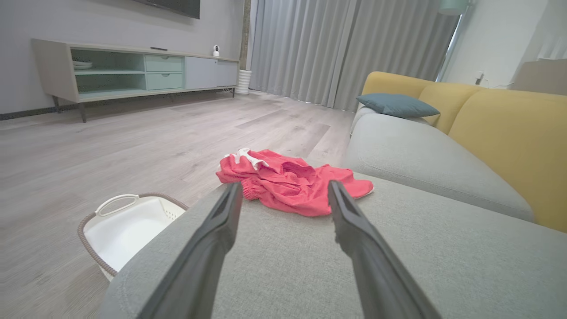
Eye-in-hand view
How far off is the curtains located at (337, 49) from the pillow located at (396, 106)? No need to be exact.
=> 230 centimetres
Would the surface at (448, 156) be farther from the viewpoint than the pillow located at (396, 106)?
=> no
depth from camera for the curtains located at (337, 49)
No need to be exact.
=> 342 centimetres
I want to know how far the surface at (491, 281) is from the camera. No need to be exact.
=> 27 centimetres
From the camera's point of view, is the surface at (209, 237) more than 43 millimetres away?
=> yes
